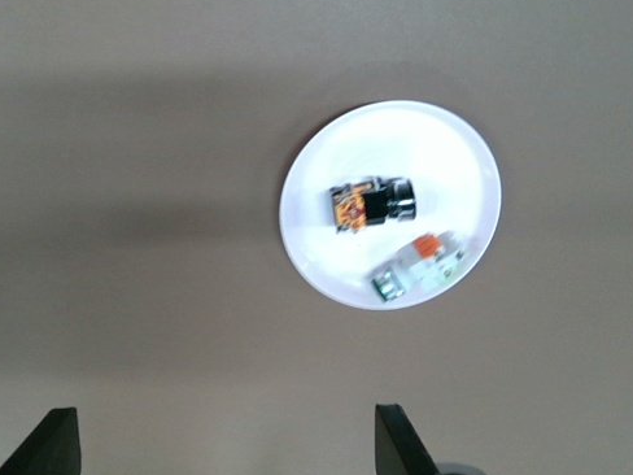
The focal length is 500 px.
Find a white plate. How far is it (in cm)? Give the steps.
Position in the image: (419, 142)
Edge pixels: (280, 205), (500, 205)
Size in the image = 500 - 280 = 220 px
True size ≈ 18.6 cm
Distance from the camera = focal length × true size / size in the image = 500 × 18.6 / 220 = 42.3 cm
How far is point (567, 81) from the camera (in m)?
0.40
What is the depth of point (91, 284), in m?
0.47
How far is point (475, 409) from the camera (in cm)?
52.1
